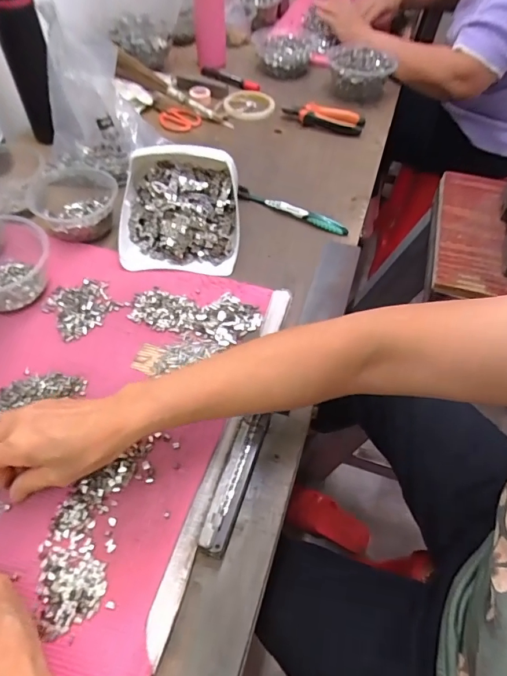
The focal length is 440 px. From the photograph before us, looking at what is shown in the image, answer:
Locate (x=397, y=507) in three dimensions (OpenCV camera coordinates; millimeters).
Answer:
(341, 402, 1041)

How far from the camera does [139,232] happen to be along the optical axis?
1.889 feet

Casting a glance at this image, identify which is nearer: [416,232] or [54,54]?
[54,54]

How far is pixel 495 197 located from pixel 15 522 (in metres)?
0.820

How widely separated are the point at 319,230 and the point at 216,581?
0.456 metres

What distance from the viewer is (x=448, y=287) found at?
0.624 metres

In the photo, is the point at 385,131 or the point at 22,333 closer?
the point at 22,333

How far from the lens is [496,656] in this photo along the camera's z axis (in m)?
0.280

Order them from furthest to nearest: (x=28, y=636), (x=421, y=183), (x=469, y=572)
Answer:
(x=421, y=183) → (x=469, y=572) → (x=28, y=636)

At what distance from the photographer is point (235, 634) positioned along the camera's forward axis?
1.125ft

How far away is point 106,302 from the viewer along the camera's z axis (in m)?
0.517

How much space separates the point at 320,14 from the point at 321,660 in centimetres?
122.0

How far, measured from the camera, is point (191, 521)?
377 millimetres

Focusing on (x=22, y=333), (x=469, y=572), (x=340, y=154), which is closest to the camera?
(x=469, y=572)

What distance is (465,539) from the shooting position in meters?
0.522

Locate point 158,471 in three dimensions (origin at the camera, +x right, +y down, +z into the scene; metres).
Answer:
(-0.087, 0.122, 0.402)

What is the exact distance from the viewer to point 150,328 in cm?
49.7

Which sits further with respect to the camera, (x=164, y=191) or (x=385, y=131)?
(x=385, y=131)

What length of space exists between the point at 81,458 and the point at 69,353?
16.7 cm

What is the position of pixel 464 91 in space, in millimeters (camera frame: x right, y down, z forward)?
(439, -513, 914)

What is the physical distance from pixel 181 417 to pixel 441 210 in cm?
59.6

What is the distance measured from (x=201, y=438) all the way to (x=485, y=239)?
0.549m

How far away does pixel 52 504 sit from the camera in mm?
381
